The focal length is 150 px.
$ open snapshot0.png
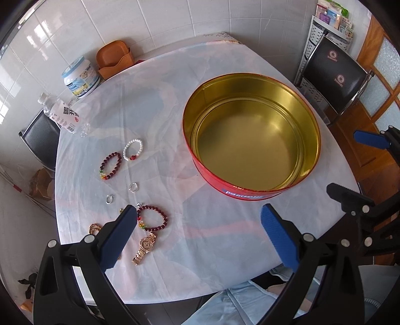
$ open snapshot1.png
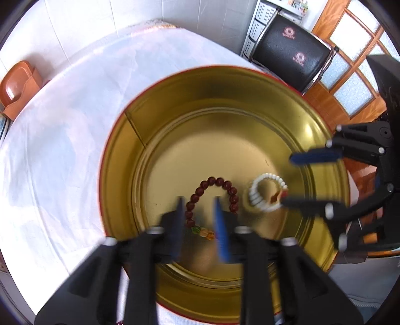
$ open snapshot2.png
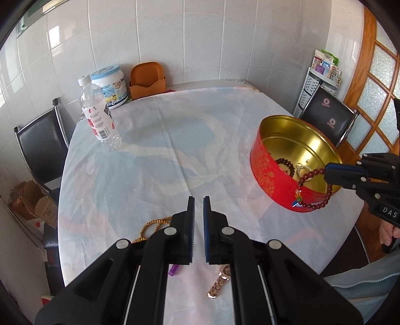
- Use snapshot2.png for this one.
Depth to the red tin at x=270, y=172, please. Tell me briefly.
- Around 0.285 m.
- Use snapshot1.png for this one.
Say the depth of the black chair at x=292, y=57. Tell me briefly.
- 0.512 m.
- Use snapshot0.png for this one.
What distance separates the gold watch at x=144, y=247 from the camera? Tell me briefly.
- Looks like 0.261 m.
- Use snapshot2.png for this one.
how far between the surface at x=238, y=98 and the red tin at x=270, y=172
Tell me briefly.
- approx 0.423 m
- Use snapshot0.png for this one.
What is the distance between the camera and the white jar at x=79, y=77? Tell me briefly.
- Depth: 0.390 m.
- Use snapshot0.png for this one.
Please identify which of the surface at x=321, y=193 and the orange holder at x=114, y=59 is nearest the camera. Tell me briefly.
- The surface at x=321, y=193, by the look of it.
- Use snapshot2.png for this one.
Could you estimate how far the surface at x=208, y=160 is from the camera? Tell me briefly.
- I'd say 0.375 m.
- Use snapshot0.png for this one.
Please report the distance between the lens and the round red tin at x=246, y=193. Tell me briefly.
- 0.219 m, roughly.
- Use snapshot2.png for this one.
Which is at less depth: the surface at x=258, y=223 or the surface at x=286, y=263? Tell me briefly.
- The surface at x=286, y=263 is in front.
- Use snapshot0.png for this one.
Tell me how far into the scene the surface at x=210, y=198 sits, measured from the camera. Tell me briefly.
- Looks like 0.289 m.
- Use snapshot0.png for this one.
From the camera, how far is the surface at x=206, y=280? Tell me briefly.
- 0.230 m, roughly.
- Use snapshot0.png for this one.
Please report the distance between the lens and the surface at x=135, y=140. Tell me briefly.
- It's 0.361 m away.
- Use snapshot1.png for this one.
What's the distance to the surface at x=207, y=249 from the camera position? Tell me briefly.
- It's about 0.160 m away.
